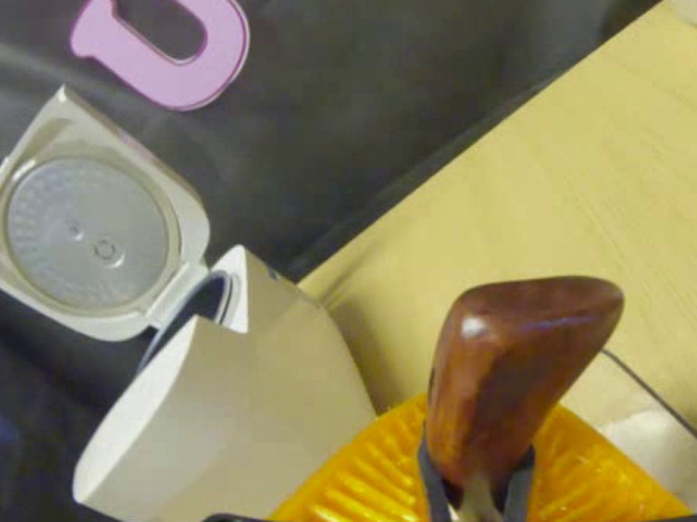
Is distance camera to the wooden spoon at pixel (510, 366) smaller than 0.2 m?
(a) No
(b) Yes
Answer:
(b) Yes
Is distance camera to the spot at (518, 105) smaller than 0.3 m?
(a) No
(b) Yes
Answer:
(a) No
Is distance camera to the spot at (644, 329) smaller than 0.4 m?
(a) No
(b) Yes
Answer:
(b) Yes
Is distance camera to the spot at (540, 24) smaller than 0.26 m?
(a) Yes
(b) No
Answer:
(b) No
